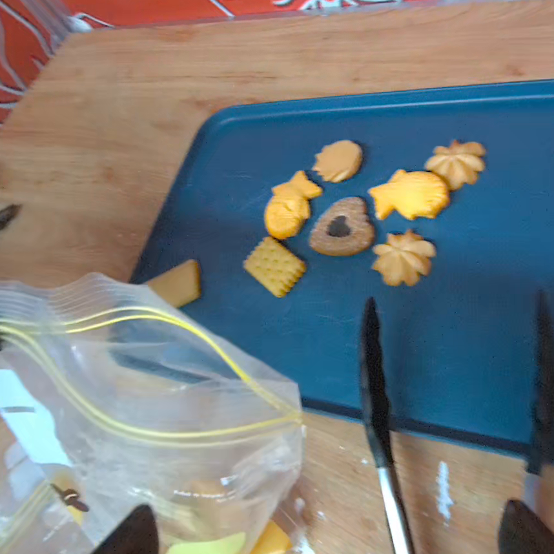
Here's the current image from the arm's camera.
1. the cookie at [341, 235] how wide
A grasp on the cookie at [341, 235] requires a jaw opening of about 4.9cm.
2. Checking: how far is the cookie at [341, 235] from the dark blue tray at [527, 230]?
The 3D distance between the cookie at [341, 235] and the dark blue tray at [527, 230] comes to 13.5cm.
